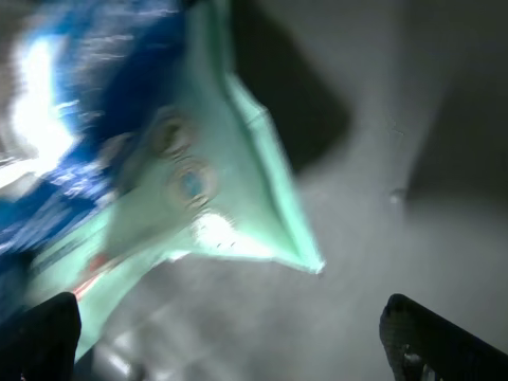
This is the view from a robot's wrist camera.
- I want to know how far the teal pack at (210, 205) is from the camera.
A) 2.4 cm
B) 4.7 cm
C) 9.4 cm
D) 1.2 cm
- C)
- pointing at the teal pack at (210, 205): required horizontal and vertical move
A) left: 0.4 cm; up: 2.7 cm
B) left: 0.4 cm; down: 2.7 cm
- A)
